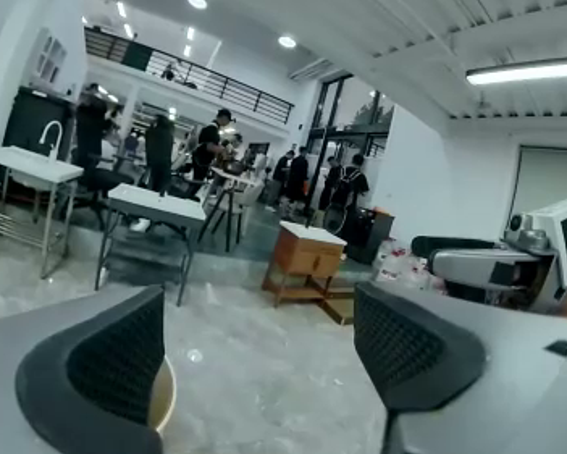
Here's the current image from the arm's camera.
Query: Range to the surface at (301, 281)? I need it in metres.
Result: 3.00m
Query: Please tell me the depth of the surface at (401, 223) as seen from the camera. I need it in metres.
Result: 4.28m
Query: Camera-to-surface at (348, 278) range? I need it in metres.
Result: 3.26m
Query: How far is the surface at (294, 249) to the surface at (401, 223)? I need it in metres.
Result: 2.79m
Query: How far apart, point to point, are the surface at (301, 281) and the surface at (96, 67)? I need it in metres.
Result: 7.57m
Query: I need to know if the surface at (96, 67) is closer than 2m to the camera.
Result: no
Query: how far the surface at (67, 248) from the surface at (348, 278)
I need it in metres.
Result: 3.14m
